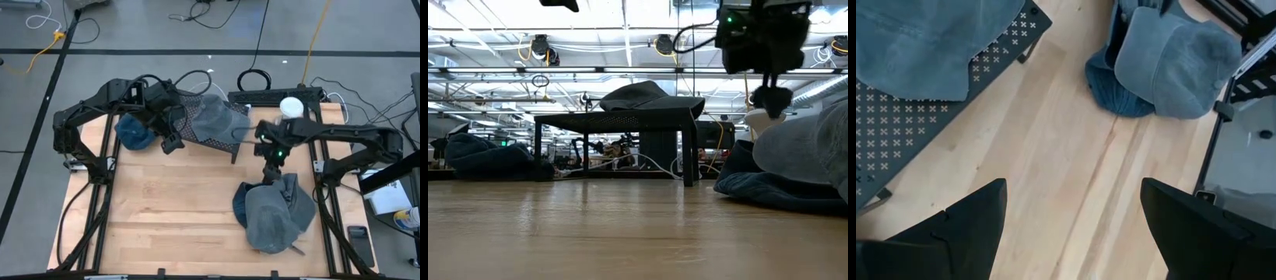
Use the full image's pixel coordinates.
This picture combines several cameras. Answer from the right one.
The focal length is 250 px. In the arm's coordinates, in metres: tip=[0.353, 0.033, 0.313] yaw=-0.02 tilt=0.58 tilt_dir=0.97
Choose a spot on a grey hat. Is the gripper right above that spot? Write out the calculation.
Grey hat: at (916, 39)
Spot straight below the gripper: (991, 177)
Gap right in the picture ≈ -0.086 m
Gap up in the picture ≈ 0.117 m
Picture right, in the arm's axes = (cos(yaw), sin(yaw)) = (cos(-0.02), sin(-0.02)) = (1.000, -0.020)
Picture up, in the arm's axes = (-sin(yaw), cos(yaw)) = (0.020, 1.000)
Move = gap right * picture right + gap up * picture up = -0.086 * (1.000, -0.020) + 0.117 * (0.020, 1.000) = (-0.084, 0.119) m
Goal = tip + move = (0.353, 0.033) + (-0.084, 0.119) = (0.269, 0.152) m
Distance to move = sqrt((-0.084)^2 + 0.119^2) = 0.146 m
Lined up (within 0.02 m)? 0.146 >= 0.02, so no
